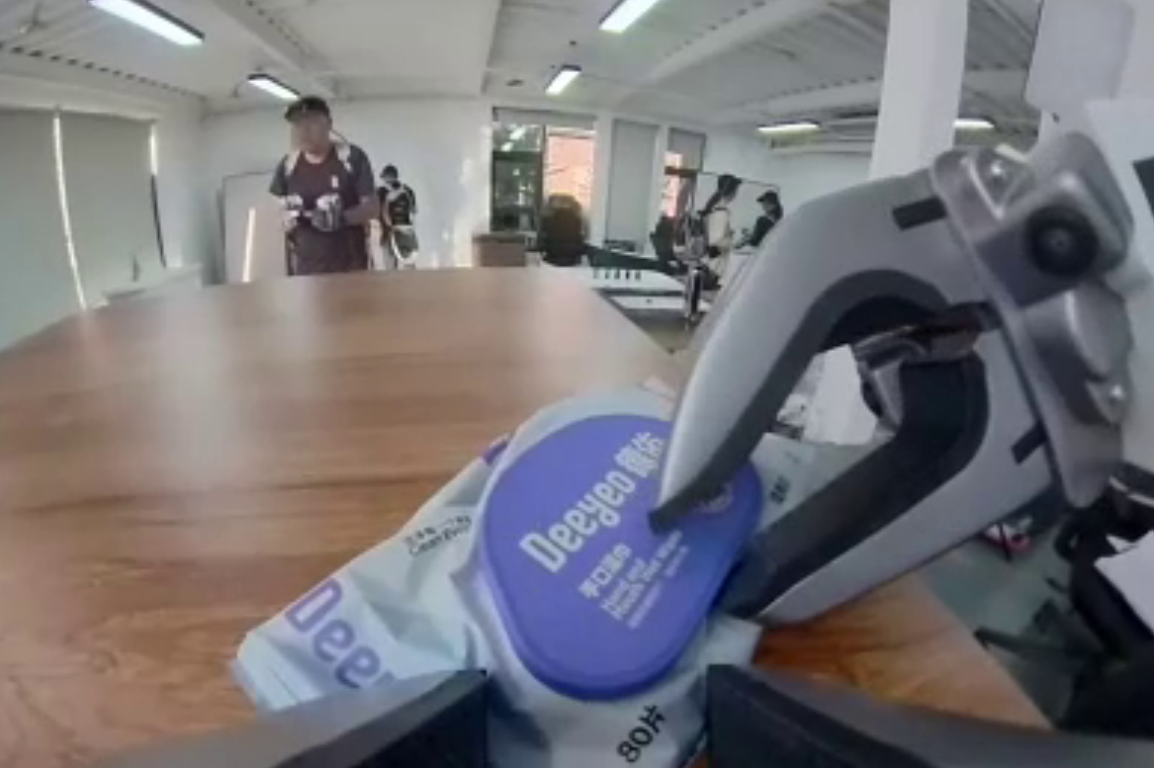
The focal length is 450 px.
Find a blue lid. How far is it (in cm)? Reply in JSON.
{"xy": [603, 600], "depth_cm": 10.9}
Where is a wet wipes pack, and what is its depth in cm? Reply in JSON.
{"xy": [532, 573], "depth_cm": 11.3}
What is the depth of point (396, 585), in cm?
11.5
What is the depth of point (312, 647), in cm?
9.9
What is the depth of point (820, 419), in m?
2.066
